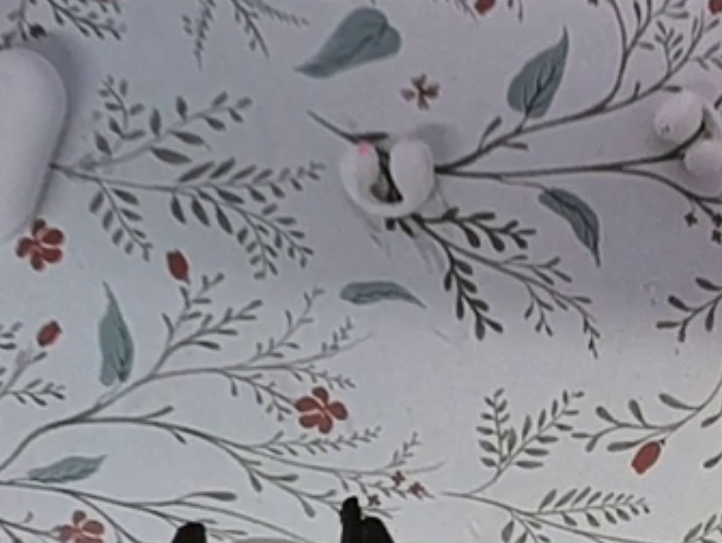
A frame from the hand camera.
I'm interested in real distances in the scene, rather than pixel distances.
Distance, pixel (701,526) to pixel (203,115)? 20.8cm or so.
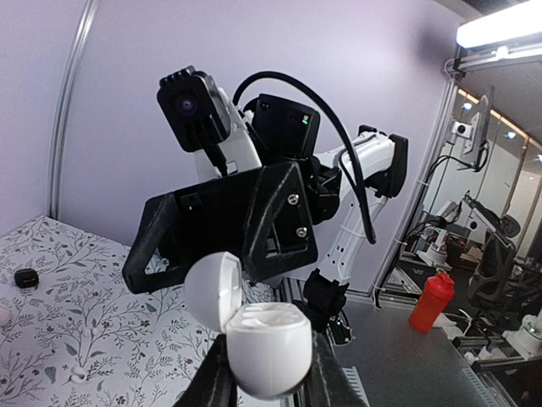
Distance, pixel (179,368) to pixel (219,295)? 43.0cm or so.
